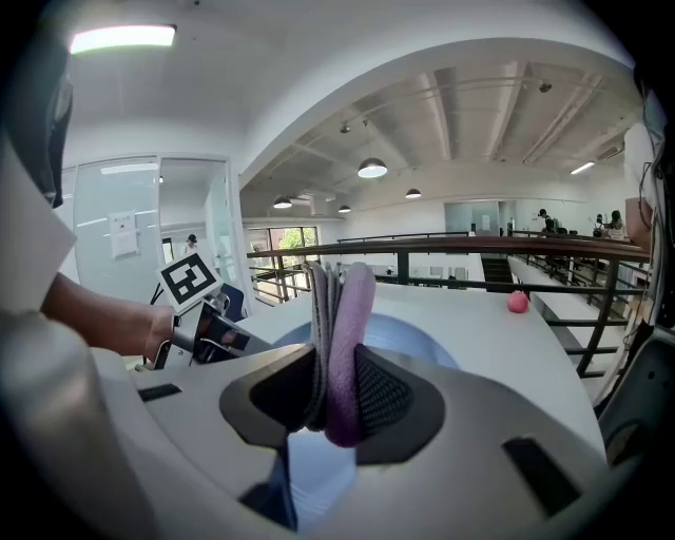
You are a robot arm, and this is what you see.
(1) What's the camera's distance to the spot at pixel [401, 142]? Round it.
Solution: Roughly 12 feet.
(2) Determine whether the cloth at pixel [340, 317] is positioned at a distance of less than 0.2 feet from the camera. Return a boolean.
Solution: False
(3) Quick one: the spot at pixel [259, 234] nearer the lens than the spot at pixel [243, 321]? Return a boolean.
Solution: False
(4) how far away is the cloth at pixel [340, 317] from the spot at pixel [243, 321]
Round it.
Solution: Roughly 2 feet.
